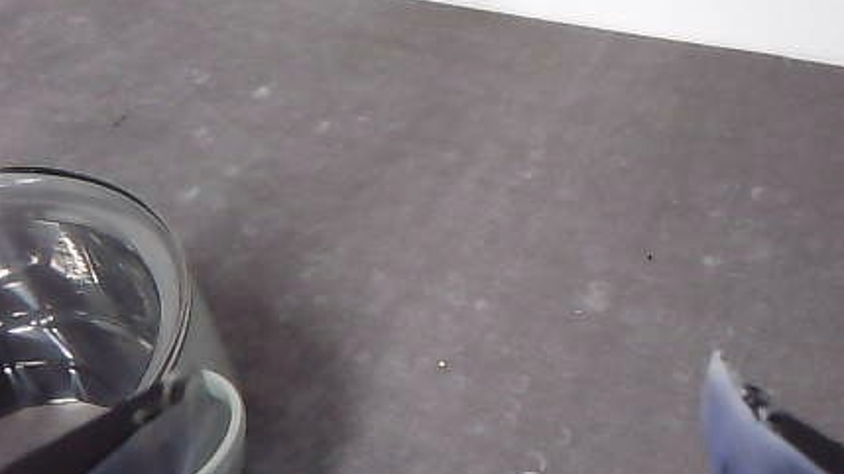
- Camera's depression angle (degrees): 43
